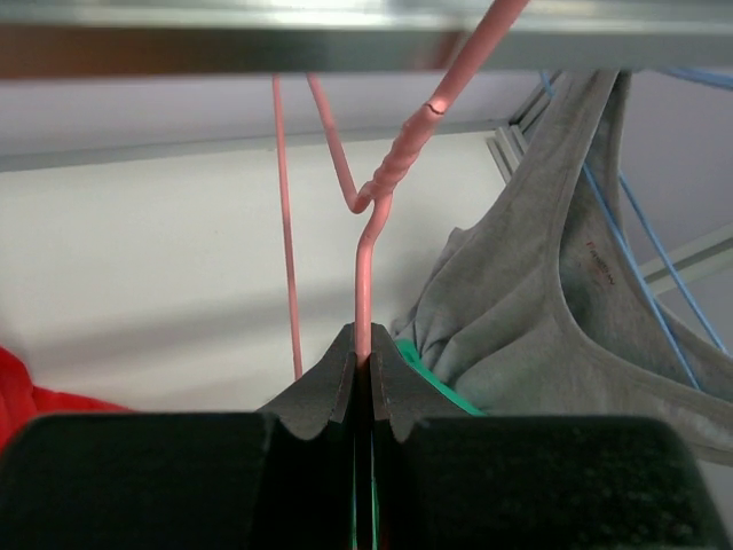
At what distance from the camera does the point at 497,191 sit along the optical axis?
69.9 cm

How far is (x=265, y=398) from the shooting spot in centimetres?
49.7

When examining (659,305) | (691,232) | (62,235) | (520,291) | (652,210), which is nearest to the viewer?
(659,305)

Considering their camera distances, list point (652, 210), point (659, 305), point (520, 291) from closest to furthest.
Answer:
point (659, 305) → point (520, 291) → point (652, 210)

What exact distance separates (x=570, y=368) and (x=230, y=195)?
442 millimetres

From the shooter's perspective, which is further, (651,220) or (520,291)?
(651,220)

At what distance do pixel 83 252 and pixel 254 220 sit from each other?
196mm

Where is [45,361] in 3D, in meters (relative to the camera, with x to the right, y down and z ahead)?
(-0.330, 0.081, 0.453)

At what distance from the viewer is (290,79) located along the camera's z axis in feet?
1.825

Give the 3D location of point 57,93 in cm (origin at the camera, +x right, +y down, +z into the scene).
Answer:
(-33.3, -20.2, 47.5)

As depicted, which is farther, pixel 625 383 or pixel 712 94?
pixel 712 94

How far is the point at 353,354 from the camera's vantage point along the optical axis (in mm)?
114

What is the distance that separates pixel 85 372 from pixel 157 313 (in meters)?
0.091

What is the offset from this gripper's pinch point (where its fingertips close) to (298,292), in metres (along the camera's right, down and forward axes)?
(-0.085, -0.004, 0.404)

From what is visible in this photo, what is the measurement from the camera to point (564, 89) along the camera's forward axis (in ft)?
1.035

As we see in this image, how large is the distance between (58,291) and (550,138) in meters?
0.507

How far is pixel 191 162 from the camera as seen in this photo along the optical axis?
22.83 inches

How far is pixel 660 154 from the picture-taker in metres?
0.578

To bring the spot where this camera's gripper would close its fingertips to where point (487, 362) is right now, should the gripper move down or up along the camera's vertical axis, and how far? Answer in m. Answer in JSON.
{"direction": "down", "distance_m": 0.062}

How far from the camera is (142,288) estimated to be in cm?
50.5

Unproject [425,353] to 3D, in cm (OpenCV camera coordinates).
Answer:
(6.5, 8.1, 51.4)

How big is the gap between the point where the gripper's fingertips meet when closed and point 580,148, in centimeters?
25.2

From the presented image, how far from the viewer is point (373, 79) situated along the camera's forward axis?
1.964 feet

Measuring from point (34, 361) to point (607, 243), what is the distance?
54.0 cm

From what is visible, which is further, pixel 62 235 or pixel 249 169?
pixel 249 169

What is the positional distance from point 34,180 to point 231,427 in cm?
62.7

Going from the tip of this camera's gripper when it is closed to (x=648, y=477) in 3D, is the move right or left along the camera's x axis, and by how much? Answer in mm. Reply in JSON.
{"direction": "right", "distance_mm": 21}
